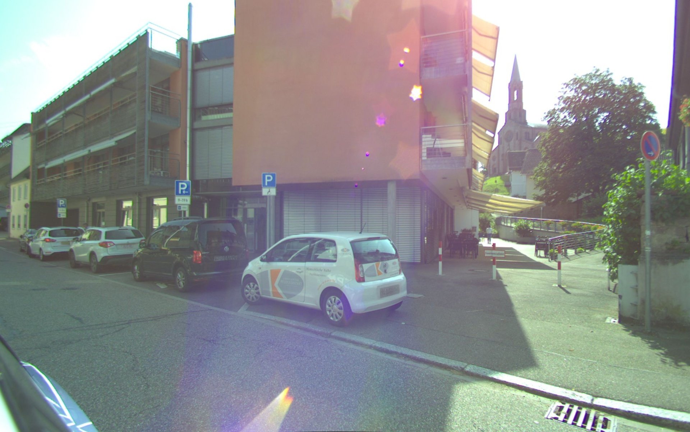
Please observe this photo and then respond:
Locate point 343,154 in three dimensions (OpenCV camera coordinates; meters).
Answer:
(0.13, -2.03, 12.52)

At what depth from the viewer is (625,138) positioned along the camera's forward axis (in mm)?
34320

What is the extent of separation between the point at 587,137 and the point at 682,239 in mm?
38604

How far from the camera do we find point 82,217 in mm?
26359

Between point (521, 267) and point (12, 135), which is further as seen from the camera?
point (12, 135)

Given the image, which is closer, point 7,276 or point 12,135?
point 7,276

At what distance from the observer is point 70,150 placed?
77.3 ft

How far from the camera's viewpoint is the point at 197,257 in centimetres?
862

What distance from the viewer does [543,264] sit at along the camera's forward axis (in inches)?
603

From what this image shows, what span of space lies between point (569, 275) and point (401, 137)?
6680mm

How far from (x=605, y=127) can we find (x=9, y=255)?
49685 mm

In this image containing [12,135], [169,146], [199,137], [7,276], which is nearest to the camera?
[7,276]

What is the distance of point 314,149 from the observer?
12.9 m

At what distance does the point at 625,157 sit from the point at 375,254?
39.3 meters

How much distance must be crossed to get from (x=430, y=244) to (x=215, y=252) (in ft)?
29.5

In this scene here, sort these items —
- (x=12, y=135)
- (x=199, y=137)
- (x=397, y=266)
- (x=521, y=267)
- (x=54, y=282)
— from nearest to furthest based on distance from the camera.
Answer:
1. (x=397, y=266)
2. (x=54, y=282)
3. (x=521, y=267)
4. (x=199, y=137)
5. (x=12, y=135)

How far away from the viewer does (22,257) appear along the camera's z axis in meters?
18.6

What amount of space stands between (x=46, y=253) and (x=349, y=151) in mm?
14869

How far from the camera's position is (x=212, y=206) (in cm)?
1907

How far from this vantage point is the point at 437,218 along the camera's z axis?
19.1m

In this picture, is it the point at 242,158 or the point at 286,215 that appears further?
the point at 286,215

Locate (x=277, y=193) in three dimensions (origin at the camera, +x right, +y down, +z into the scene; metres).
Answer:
(-1.85, -0.63, 10.65)

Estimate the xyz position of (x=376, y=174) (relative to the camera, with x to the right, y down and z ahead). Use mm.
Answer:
(1230, -1319, 12065)
